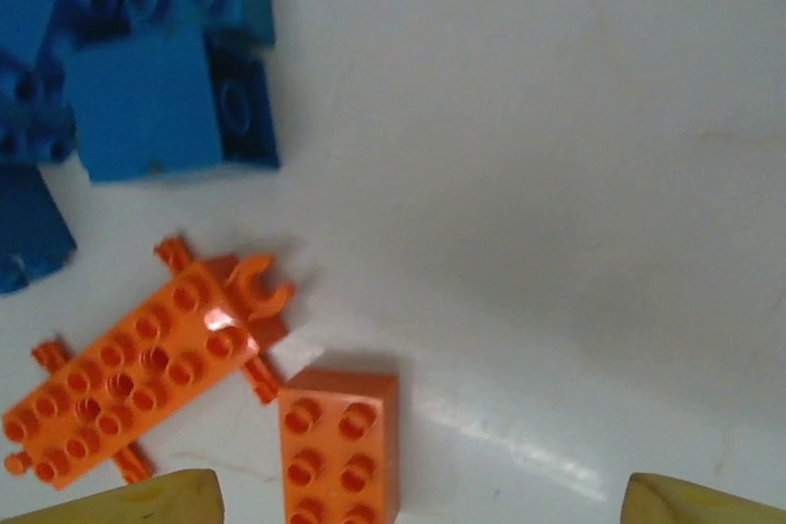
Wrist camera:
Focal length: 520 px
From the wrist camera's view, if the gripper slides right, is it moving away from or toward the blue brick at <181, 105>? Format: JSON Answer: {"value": "away from"}
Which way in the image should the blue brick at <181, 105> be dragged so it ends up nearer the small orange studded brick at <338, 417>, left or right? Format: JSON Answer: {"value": "right"}
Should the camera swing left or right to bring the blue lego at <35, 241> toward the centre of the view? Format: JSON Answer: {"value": "left"}
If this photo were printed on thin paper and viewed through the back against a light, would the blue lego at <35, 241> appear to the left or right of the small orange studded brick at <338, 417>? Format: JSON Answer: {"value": "right"}
